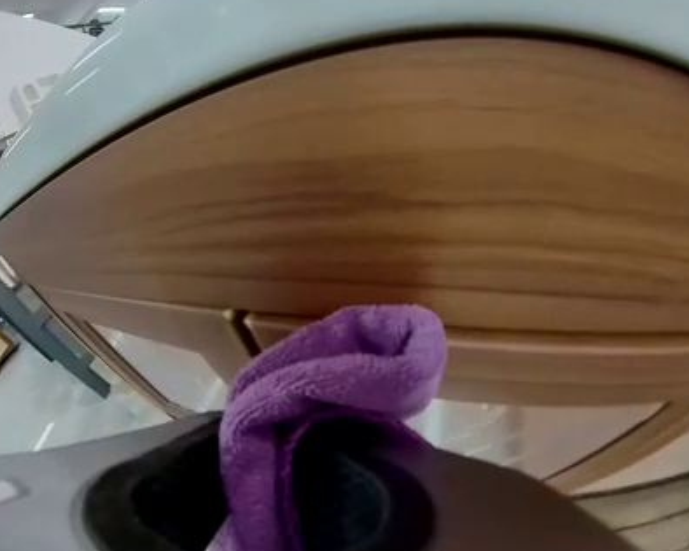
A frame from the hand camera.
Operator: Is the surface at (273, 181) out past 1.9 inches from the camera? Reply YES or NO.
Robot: YES
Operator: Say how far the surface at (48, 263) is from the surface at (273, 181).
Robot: 7.6 inches
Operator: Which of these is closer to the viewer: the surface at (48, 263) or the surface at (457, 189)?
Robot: the surface at (457, 189)
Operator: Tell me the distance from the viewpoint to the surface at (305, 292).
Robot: 3.7 inches
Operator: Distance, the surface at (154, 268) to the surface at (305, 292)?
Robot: 2.9 inches
